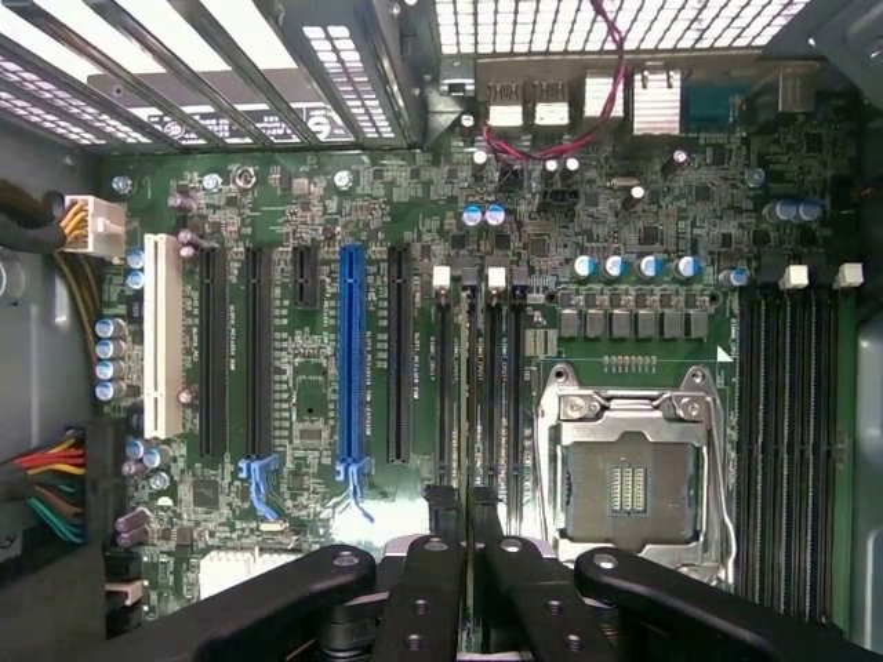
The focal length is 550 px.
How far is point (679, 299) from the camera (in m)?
0.226
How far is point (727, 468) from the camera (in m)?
0.225
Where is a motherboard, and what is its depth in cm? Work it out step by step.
Position in the image: (562, 337)
Edge pixels: (109, 360), (849, 357)
Apparent span = sqrt((849 - 109)^2 + (360 - 357)^2) = 740 px
Actual span ≈ 31.6 cm
Depth = focal length * actual span / apparent span = 550 * 31.6 / 740 = 23.5 cm
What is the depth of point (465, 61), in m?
0.197
